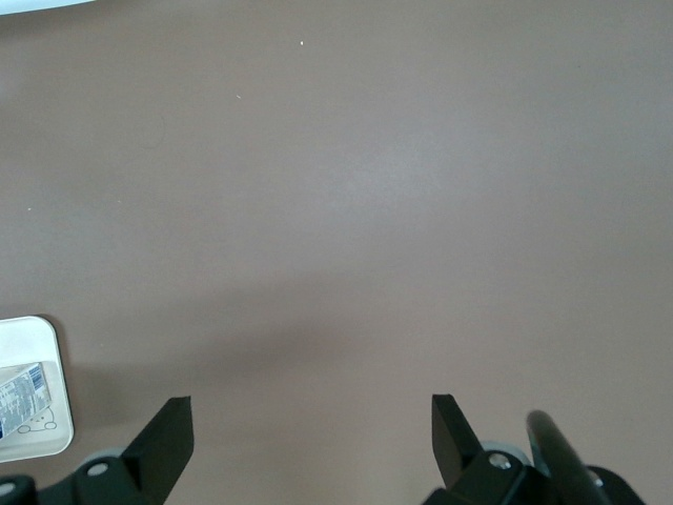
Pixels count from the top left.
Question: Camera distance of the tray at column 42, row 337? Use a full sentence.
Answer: From the viewpoint of this photo, the tray at column 42, row 337 is 61.7 centimeters away.

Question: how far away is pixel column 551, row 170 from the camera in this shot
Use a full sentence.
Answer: From where the picture was taken, pixel column 551, row 170 is about 61.2 centimeters away.

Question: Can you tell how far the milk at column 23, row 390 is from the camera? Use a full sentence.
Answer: Along the camera's viewing axis, the milk at column 23, row 390 is 58.3 centimeters out.

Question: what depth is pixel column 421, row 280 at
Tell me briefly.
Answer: The camera depth at pixel column 421, row 280 is 62.4 centimeters.

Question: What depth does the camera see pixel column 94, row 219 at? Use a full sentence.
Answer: The range from the camera to pixel column 94, row 219 is 61.3 centimeters.

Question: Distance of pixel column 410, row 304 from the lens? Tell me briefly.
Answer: The camera depth at pixel column 410, row 304 is 62.7 centimeters.

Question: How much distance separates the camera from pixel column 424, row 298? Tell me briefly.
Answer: The camera depth at pixel column 424, row 298 is 62.6 centimeters.

